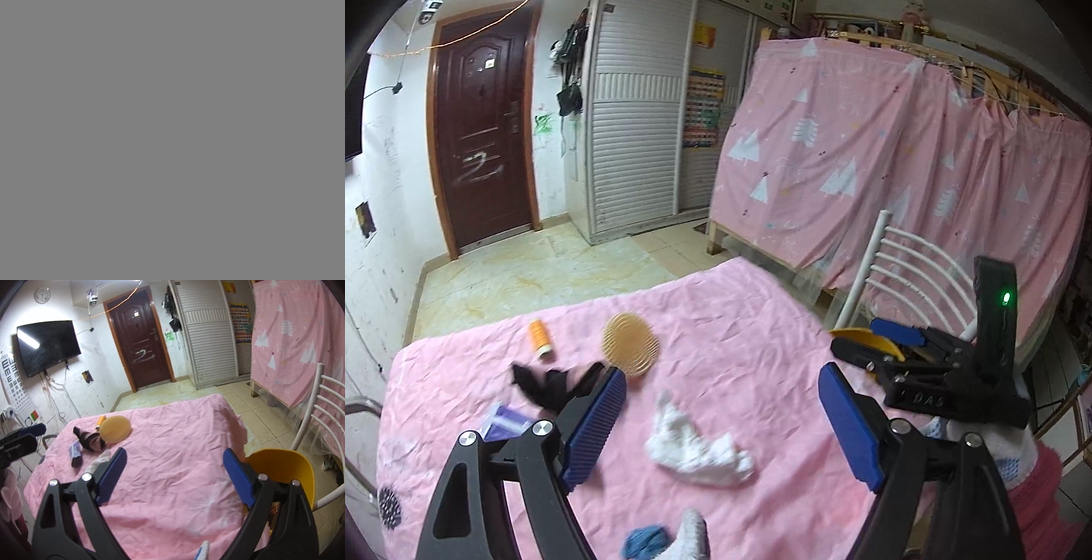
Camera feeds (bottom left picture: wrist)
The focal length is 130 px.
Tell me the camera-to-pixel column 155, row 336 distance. around 210.7cm
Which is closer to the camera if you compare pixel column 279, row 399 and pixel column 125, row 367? pixel column 279, row 399
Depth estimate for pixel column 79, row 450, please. around 25.9cm
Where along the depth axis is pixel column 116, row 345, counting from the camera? around 206.6cm
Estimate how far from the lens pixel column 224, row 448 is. around 18.8cm
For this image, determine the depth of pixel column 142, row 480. around 18.1cm
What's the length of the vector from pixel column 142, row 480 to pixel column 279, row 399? around 140.2cm
